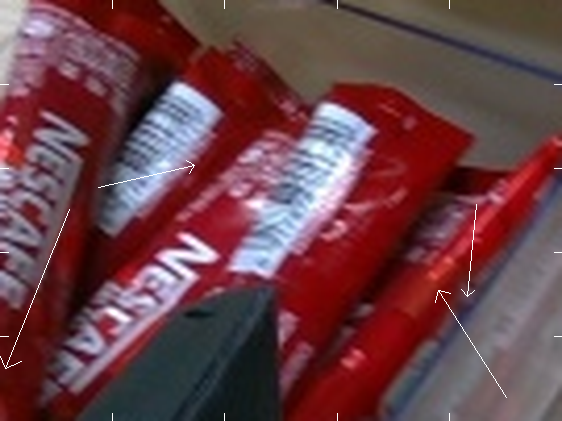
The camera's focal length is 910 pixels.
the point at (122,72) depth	18 centimetres
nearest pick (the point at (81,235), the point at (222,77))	the point at (81,235)
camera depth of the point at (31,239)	15 centimetres
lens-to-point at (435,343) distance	13 centimetres
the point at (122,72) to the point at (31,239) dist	5 centimetres
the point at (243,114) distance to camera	19 centimetres
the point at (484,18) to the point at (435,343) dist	5 centimetres
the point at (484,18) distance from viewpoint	15 centimetres
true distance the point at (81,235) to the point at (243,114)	4 centimetres
